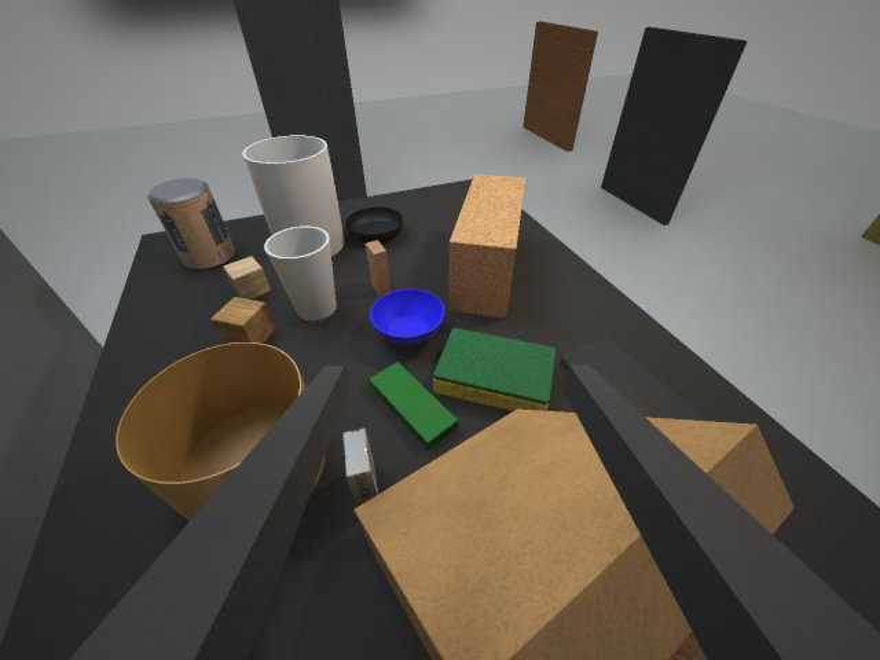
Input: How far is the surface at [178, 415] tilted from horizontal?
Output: 90 degrees
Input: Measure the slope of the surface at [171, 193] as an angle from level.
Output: 2 degrees
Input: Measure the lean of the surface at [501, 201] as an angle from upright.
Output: 90 degrees
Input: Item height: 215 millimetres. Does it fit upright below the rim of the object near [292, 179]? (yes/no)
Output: No
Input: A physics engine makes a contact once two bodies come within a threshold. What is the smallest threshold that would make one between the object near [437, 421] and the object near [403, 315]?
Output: 21 millimetres
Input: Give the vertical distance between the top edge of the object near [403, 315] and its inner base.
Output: 27 millimetres
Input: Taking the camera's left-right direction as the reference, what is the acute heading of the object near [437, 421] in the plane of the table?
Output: 50 degrees
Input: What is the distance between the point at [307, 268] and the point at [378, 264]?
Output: 94 millimetres
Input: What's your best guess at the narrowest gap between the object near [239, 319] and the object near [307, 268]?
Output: 27 millimetres
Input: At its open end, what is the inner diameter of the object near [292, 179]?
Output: 103 millimetres
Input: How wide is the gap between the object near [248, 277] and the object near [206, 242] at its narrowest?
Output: 67 millimetres
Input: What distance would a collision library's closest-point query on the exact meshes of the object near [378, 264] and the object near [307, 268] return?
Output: 48 millimetres
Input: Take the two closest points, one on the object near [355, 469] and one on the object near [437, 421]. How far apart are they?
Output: 44 millimetres
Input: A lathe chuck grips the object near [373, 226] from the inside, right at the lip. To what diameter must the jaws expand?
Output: 90 millimetres
